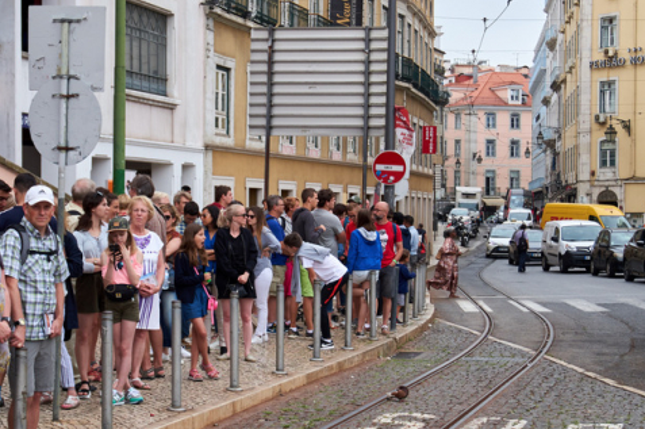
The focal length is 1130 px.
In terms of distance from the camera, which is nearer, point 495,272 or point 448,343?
point 448,343

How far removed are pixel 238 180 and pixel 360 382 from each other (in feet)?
56.7

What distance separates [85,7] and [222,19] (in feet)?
63.5

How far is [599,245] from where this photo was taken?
35290 mm

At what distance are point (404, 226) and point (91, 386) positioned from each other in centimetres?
981

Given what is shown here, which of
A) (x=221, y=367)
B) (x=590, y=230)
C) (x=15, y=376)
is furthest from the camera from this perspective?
(x=590, y=230)

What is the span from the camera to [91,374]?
10661 millimetres

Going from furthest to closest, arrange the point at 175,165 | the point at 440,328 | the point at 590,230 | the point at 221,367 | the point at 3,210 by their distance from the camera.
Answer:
the point at 590,230 → the point at 175,165 → the point at 440,328 → the point at 221,367 → the point at 3,210

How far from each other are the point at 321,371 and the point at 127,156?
12038 millimetres

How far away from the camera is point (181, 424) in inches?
355

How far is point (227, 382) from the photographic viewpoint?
1126 centimetres

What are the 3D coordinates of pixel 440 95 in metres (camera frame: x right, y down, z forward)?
(6.05, -6.12, 58.53)

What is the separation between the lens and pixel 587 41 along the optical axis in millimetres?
62822

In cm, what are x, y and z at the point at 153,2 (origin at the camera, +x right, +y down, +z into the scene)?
(-365, -458, 2435)

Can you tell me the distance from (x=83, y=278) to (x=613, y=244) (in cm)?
2672

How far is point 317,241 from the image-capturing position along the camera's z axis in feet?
49.9

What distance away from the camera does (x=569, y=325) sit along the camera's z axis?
63.0ft

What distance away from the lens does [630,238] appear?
3331 cm

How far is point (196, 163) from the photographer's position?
1049 inches

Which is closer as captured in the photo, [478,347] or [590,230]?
[478,347]

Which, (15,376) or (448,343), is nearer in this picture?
(15,376)

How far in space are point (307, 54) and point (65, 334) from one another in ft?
33.3

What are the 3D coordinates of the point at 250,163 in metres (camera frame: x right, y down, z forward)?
(-1.91, -1.37, 30.08)
